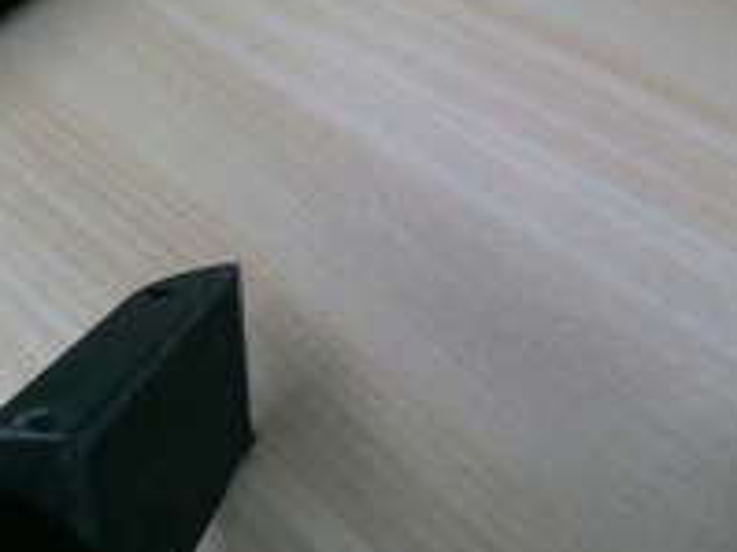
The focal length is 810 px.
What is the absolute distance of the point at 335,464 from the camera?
104 mm

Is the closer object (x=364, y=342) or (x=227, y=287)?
(x=227, y=287)

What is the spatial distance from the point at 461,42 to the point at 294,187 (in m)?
0.038

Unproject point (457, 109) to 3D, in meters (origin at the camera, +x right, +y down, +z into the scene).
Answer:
(0.014, -0.027, 0.127)

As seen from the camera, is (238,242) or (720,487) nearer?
(720,487)

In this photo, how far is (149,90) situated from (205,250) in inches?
1.26

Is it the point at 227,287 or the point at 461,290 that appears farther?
the point at 461,290

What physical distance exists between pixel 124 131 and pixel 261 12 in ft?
0.100

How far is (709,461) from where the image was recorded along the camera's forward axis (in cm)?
9.9

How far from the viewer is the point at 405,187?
0.400 ft

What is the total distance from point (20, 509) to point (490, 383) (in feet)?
0.197

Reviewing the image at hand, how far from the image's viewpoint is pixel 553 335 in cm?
10.9

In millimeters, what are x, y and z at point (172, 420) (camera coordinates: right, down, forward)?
(-17, 13, 75)

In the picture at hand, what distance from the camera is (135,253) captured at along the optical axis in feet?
0.403

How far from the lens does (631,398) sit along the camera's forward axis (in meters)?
0.104

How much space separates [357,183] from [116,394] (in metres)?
0.063

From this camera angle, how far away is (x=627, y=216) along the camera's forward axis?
11.6 centimetres

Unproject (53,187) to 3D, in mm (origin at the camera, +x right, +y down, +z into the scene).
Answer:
(-47, -14, 130)

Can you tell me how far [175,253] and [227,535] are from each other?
0.042 m

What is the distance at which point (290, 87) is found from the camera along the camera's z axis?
0.433 feet

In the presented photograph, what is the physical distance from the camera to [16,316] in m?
0.120
